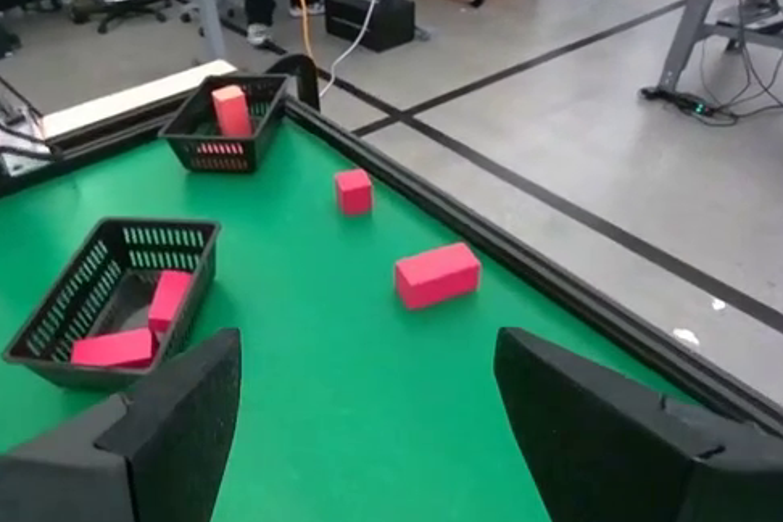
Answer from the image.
- Keeping the small black tray seen at [102, 290] where it is, which way must the red bar block seen at [353, 184] be moved to reach it, right or left?
- left
- Determine whether the small black tray seen at [102, 290] is down or up from the red bar block seen at [353, 184] in the image.
- down
